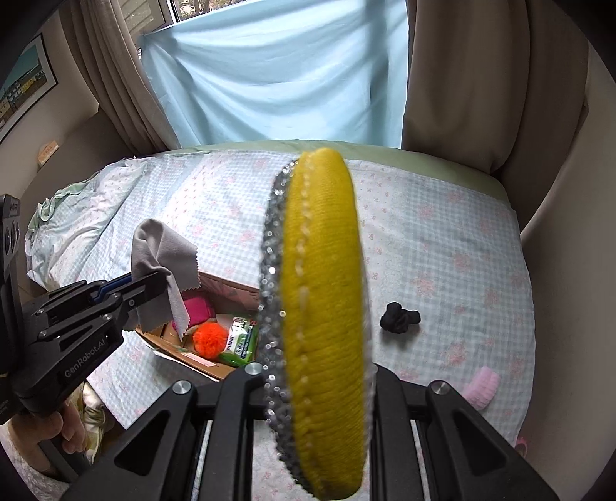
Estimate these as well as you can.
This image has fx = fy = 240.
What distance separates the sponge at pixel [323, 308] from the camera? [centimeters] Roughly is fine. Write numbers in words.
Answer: Six centimetres.
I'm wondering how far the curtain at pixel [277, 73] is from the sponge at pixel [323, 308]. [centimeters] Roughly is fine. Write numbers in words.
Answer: One hundred six centimetres.
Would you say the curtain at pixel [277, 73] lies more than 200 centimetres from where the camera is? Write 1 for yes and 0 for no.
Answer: 0
